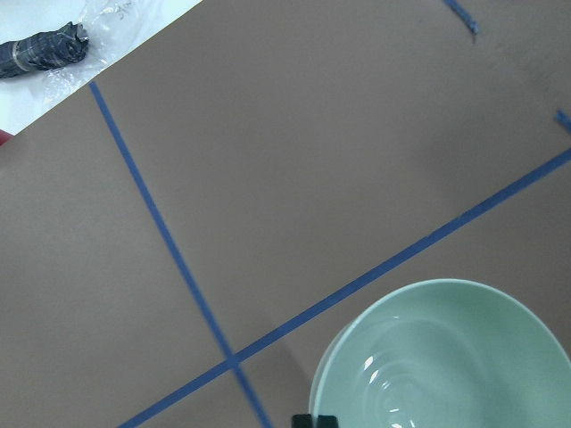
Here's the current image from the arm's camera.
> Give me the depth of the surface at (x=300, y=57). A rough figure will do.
The depth is 47 centimeters.
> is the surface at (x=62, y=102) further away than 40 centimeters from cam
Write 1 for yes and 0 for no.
1
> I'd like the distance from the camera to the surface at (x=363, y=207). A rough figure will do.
Around 42 centimeters.
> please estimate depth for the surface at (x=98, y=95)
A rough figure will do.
Close to 53 centimeters.
